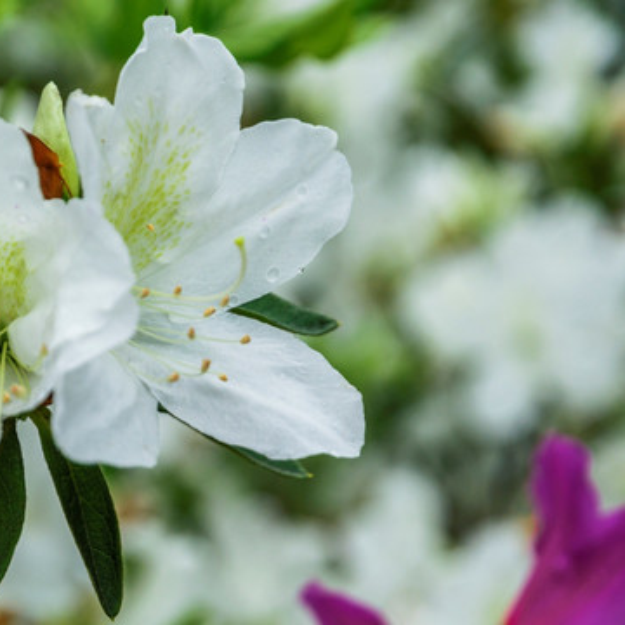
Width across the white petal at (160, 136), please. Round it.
Roughly 1 in.
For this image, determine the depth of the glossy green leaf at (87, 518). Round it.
Around 12 in.
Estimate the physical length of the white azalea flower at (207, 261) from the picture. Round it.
Maybe 3 in.
